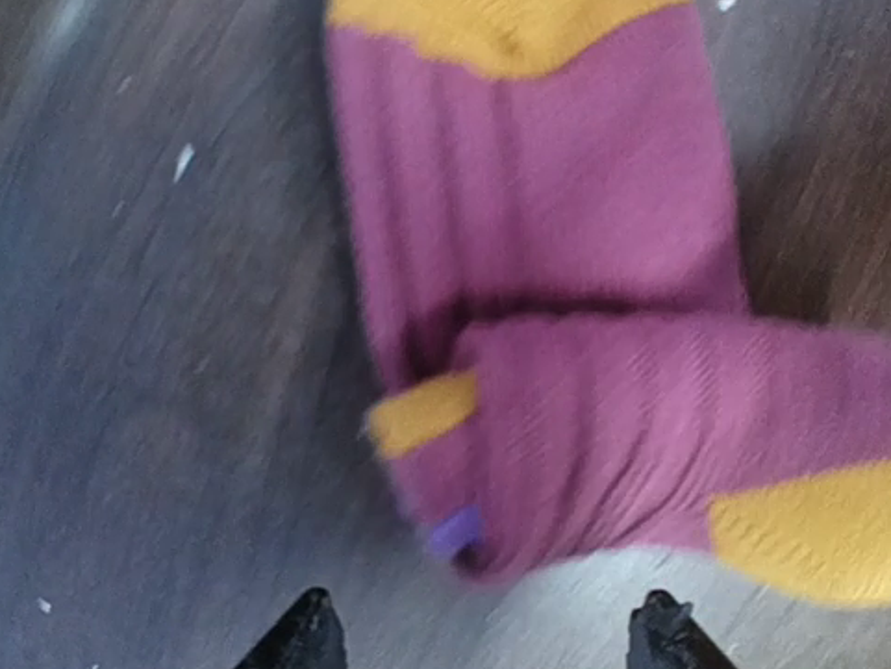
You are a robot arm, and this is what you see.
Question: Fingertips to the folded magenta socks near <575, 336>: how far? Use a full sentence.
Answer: The gap from the gripper tips to the folded magenta socks near <575, 336> is around 4.9 centimetres.

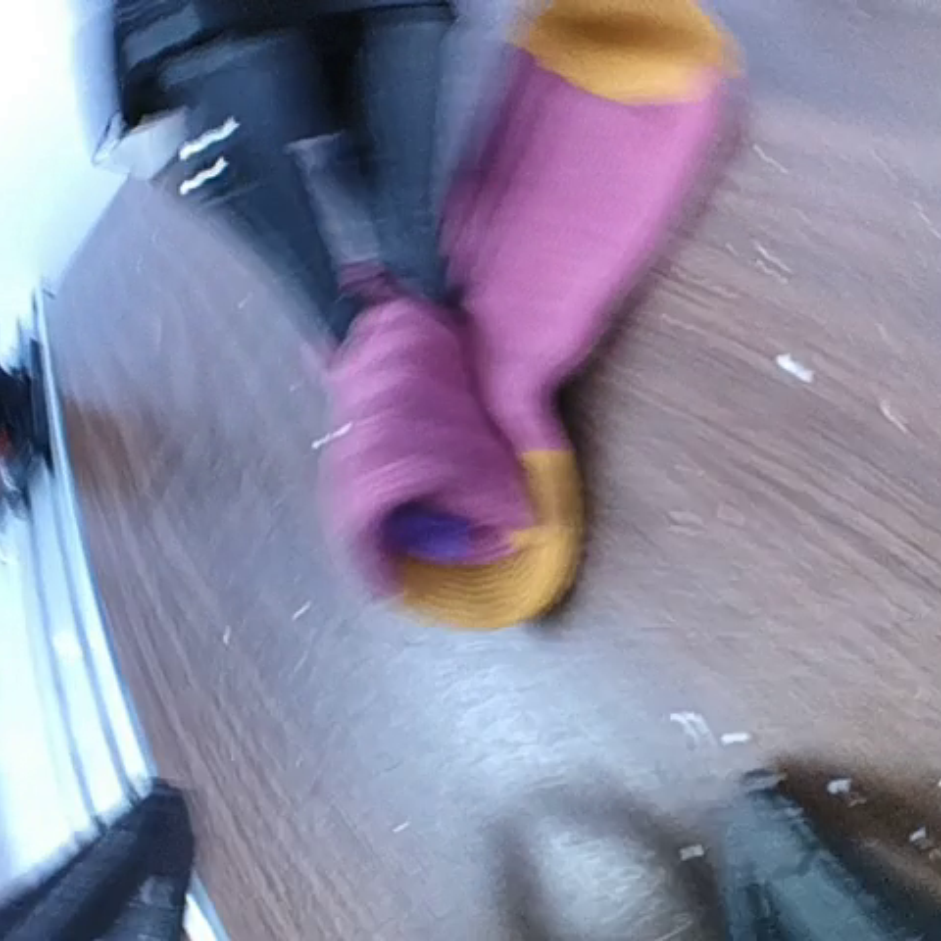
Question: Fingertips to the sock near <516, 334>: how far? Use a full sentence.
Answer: The gap from the gripper tips to the sock near <516, 334> is around 10.6 centimetres.

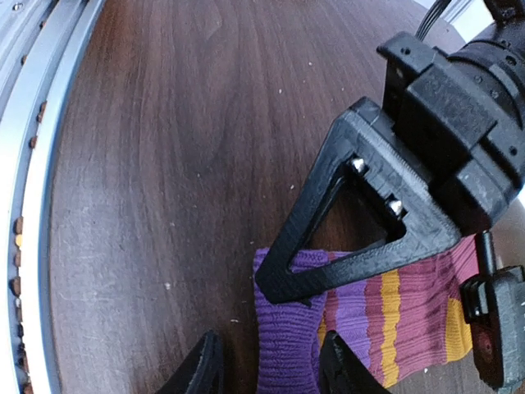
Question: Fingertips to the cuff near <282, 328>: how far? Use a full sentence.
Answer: The gap from the gripper tips to the cuff near <282, 328> is around 1.5 centimetres.

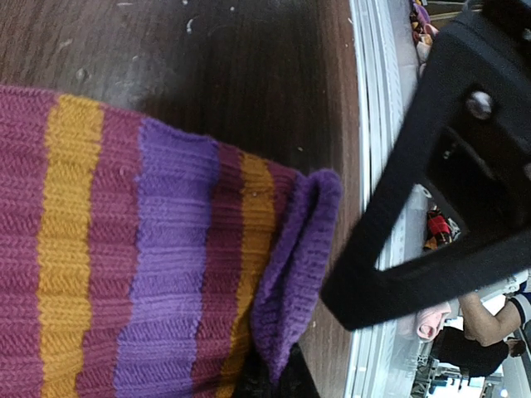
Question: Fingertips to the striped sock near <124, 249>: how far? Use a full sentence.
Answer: The gap from the gripper tips to the striped sock near <124, 249> is around 6.8 centimetres.

